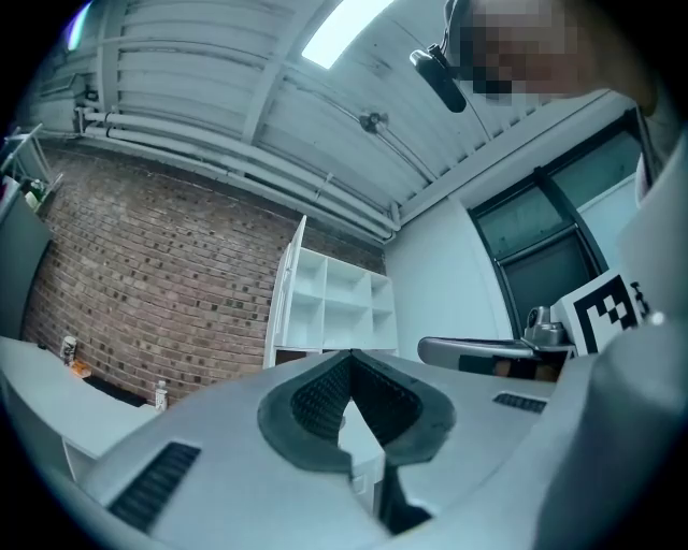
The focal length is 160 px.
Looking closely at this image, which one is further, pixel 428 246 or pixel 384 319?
pixel 428 246

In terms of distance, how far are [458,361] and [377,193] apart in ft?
6.535

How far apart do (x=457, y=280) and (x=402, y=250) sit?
0.785 metres

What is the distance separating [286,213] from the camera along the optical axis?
1484mm

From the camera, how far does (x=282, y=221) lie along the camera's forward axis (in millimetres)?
1418

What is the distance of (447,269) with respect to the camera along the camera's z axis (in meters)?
1.386

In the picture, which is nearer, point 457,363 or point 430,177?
point 457,363

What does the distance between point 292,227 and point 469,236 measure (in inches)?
64.64

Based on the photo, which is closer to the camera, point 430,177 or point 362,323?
point 362,323

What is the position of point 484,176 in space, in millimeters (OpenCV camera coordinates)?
(1348, -948, 1167)

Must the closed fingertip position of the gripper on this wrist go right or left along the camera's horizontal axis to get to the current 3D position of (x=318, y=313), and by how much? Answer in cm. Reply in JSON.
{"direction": "left", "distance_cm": 19.1}

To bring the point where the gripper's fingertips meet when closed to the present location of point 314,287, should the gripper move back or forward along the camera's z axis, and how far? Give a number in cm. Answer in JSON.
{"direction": "forward", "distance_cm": 109.3}

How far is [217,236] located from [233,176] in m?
0.559

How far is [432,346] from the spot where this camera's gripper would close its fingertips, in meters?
0.068

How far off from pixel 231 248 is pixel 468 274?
75.65 inches

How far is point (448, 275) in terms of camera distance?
1.361m

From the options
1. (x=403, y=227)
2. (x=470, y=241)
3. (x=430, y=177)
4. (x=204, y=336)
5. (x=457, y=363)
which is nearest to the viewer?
(x=457, y=363)

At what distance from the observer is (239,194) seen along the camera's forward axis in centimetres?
123.5

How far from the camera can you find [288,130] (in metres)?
1.125

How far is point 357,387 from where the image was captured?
9.5cm

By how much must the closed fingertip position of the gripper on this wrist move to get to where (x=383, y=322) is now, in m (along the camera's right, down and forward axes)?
(0.314, 0.392, 1.277)

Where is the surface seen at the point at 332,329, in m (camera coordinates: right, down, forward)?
(-0.114, 0.450, 1.246)

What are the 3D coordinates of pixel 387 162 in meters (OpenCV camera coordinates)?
(0.413, -1.126, 1.443)

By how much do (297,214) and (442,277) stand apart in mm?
1559

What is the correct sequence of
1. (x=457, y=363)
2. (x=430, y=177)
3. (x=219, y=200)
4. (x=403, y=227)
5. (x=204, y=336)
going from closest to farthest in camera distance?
(x=457, y=363)
(x=204, y=336)
(x=219, y=200)
(x=430, y=177)
(x=403, y=227)

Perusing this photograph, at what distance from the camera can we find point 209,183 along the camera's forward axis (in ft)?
3.538

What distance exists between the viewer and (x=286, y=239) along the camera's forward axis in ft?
4.537
